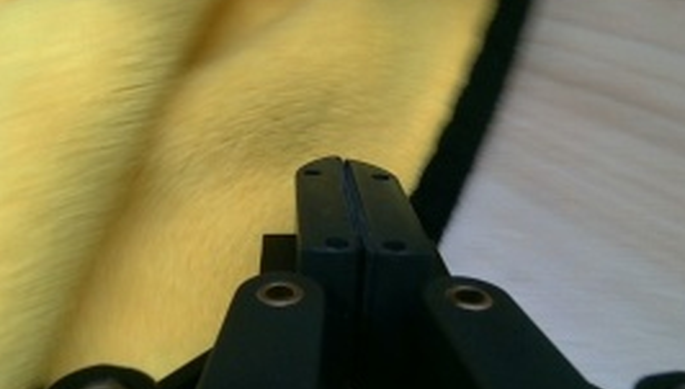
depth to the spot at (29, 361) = 3.5 in.
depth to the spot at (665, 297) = 5.0 in.
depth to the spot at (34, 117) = 4.2 in.
